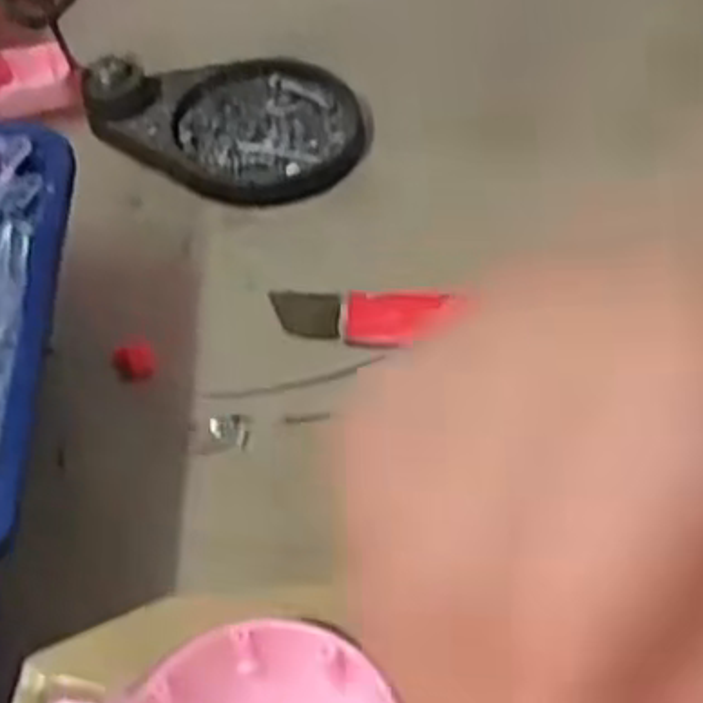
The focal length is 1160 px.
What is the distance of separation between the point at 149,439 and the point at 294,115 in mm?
145

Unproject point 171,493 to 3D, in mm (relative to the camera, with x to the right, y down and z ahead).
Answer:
(-50, 41, 330)

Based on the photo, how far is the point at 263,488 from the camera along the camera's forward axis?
1.077 feet

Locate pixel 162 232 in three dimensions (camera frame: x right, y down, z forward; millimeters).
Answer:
(-62, -38, 401)

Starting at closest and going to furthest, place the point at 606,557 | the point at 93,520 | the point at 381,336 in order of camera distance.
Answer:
1. the point at 606,557
2. the point at 93,520
3. the point at 381,336

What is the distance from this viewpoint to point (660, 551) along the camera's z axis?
0.446 ft

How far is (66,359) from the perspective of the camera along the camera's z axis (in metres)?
0.361

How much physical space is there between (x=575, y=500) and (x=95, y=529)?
0.213 meters

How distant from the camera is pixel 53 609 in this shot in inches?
11.89

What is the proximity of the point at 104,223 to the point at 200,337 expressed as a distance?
6.8cm

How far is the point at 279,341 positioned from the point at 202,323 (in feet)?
0.084

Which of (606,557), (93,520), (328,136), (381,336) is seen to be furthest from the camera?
(328,136)

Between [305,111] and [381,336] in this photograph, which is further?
[305,111]

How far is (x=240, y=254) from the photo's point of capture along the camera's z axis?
389mm

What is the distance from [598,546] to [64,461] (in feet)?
0.766

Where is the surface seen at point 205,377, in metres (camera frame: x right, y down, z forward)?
(-0.043, 0.009, 0.354)

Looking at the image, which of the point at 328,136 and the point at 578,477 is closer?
the point at 578,477

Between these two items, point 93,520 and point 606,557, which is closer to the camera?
point 606,557

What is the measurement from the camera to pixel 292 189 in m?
0.405

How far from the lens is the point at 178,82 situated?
0.435 meters

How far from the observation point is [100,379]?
1.173 ft

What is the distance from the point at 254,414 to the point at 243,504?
32mm

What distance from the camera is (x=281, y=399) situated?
1.138 feet
